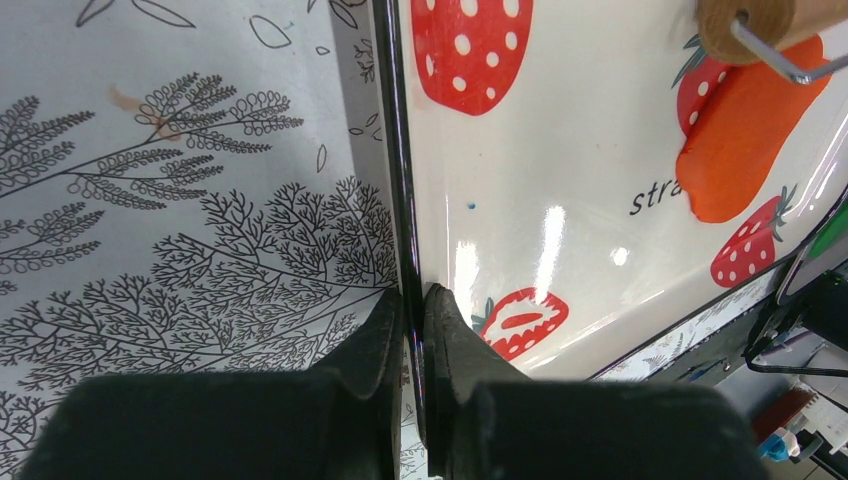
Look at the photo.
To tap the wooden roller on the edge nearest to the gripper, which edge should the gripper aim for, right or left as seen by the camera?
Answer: Left
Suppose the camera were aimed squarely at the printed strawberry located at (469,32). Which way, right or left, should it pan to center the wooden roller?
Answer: Right
